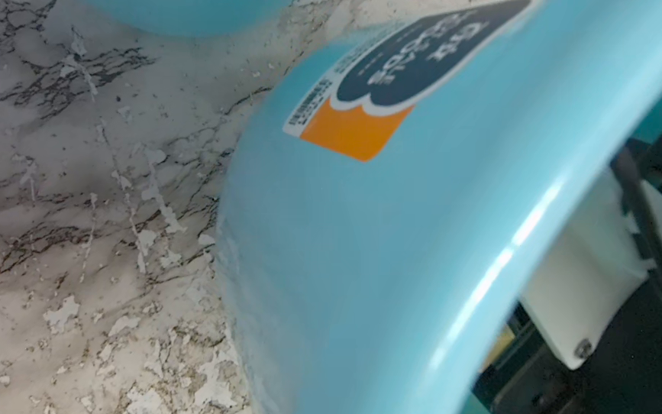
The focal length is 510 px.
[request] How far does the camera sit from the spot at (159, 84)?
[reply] Looks like 26.0 centimeters.
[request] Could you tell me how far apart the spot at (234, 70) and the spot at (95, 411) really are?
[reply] Around 16.8 centimeters.
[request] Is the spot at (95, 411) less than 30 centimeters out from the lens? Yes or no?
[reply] yes
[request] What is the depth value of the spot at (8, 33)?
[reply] I'd estimate 23.9 centimeters.
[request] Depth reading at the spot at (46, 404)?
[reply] Estimated at 22.9 centimeters.
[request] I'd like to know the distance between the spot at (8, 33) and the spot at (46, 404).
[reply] That's roughly 16.4 centimeters.
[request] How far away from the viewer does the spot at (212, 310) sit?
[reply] Looks like 25.6 centimeters.
